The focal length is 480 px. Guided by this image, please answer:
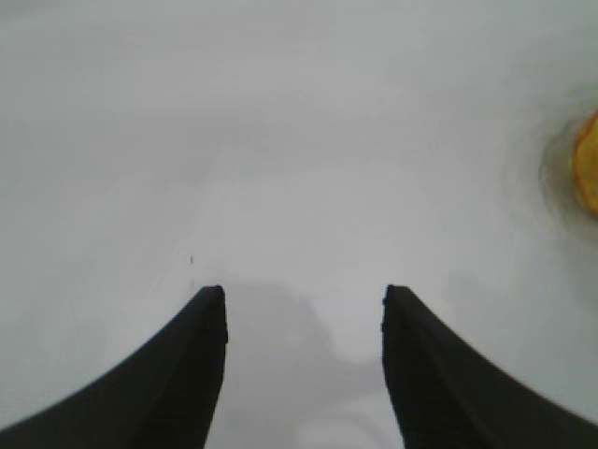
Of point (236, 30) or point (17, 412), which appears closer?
point (17, 412)

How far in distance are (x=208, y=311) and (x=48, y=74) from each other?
15.17 inches

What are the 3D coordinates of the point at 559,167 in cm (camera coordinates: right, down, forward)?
(19.0, -3.3, 36.3)

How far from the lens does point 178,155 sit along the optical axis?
381 mm

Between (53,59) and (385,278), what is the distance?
329 mm

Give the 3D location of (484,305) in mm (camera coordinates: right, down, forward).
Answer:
(126, 66, 341)

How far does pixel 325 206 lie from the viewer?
1.196ft

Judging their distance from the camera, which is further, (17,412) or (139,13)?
(139,13)

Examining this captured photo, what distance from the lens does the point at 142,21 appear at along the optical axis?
0.416 metres

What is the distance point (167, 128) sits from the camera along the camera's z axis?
0.388 meters

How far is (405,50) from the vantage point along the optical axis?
1.295ft

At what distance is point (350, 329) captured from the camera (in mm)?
342

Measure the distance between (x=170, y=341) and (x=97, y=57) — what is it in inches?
15.10

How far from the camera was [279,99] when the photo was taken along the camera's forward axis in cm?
38.9

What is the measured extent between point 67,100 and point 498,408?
0.416m

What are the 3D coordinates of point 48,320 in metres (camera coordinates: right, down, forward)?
(-0.187, 0.079, 0.354)

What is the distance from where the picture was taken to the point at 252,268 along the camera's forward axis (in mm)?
355

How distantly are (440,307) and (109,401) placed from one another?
0.301 meters

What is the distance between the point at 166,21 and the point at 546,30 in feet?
1.029

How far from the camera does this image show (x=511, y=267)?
346mm
